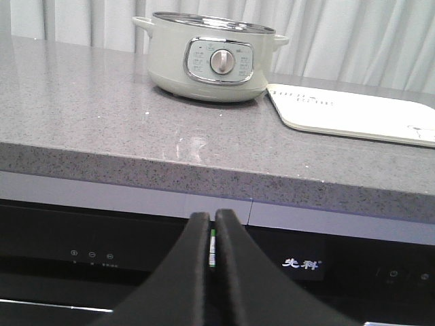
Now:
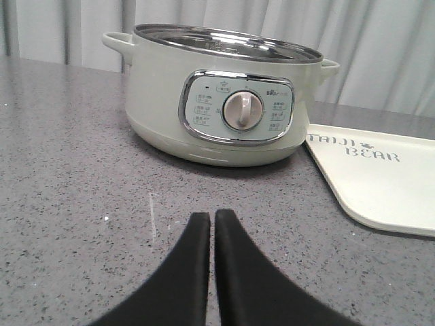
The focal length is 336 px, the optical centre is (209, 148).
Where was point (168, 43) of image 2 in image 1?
[175, 21]
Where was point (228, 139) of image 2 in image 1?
[214, 80]
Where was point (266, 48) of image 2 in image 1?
[240, 28]
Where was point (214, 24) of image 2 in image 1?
[205, 14]
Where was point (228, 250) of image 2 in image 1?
on the gripper
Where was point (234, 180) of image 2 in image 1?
[219, 109]
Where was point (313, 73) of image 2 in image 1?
[268, 41]
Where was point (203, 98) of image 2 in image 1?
[198, 54]
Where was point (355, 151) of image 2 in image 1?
[303, 99]
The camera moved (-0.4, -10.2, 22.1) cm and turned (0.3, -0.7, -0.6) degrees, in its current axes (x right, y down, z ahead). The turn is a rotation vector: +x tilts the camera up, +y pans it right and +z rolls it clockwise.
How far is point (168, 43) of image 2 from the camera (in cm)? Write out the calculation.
Match in image 1: (175, 21)
Lens distortion: small
Corrected for the turn = (175, 21) rotated by (-0.3, 0.7, 0.6) degrees = (181, 23)
Parallax in y = 23 - 43 = -20 px
Pixels from centre = 23 - 148 = -125 px
Depth = (focal length * move down - pixels from centre * move ahead) / parallax = (336 * (-10.2) - (-125) * 22.1) / (-20) = (-3427.2 - (-2762.5)) / (-20) = -664.7 / (-20) = 33.2 cm
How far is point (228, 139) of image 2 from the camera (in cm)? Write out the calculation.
Match in image 1: (214, 80)
Lens distortion: small
Corrected for the turn = (214, 80) rotated by (-0.3, 0.7, 0.6) degrees = (219, 82)
Parallax in y = 82 - 139 = -57 px
Pixels from centre = 82 - 148 = -66 px
Depth = (focal length * move down - pixels from centre * move ahead) / parallax = (336 * (-10.2) - (-66) * 22.1) / (-57) = (-3427.2 - (-1458.6)) / (-57) = -1968.6 / (-57) = 34.5 cm
